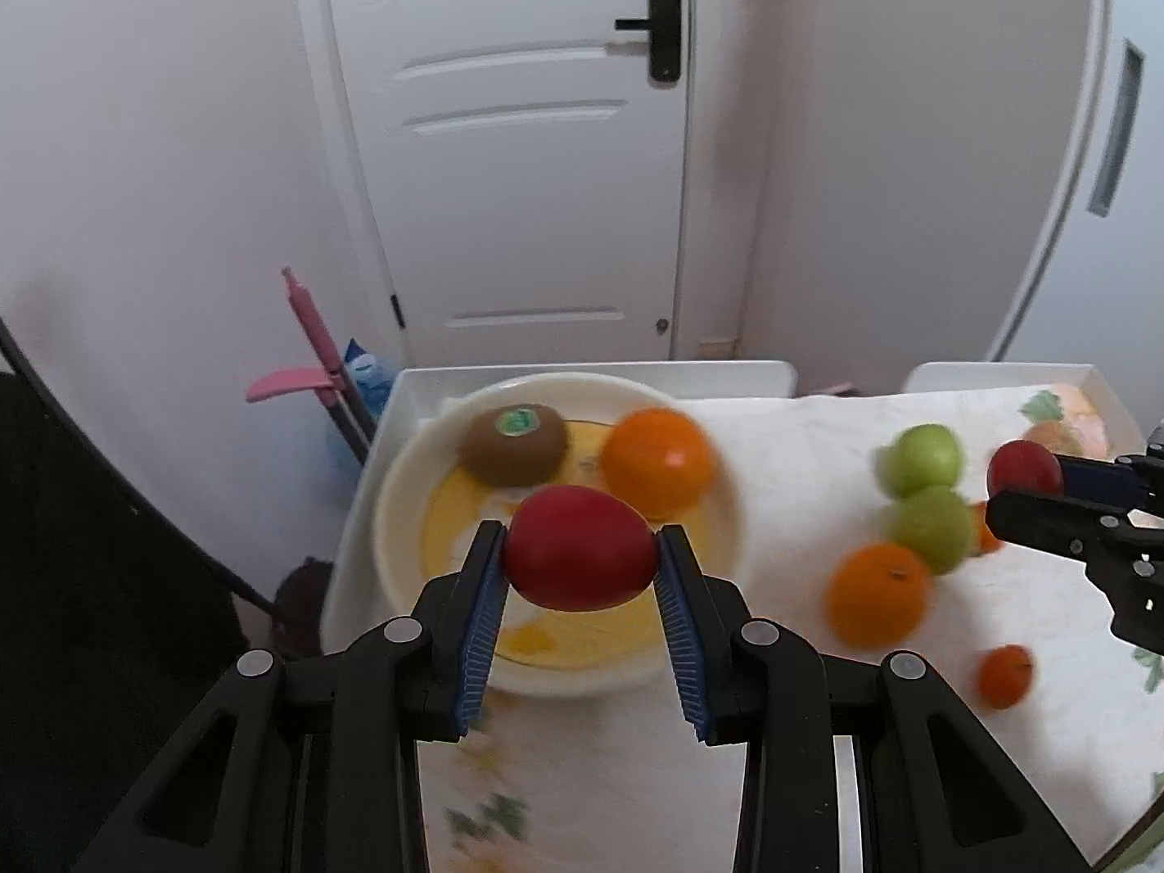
Which way should the orange fruit seen at <879, 593> slide to get closer to the centre of the photo, left or right? -> left
With +z pointing forward from the camera, does the small orange seen at <988, 549> have the lesser z coordinate compared with the red tomato seen at <579, 549>? -> no
Imagine walking toward the camera from a point far beyond both objects along its line of sight. Which would you reach first, the red tomato seen at <579, 549> or the orange fruit seen at <879, 593>? -> the orange fruit
If a cloth were dragged sideways across the view toward the right, which would be the final one it met, the small orange seen at <988, 549> or the red tomato seen at <579, 549>? -> the small orange
Counting objects from the left edge of the photo, would the red tomato seen at <579, 549> be counted before the orange fruit seen at <879, 593>? -> yes
Seen through the back of a slide of this image, which side holds the small orange seen at <988, 549>, right or left? -> left
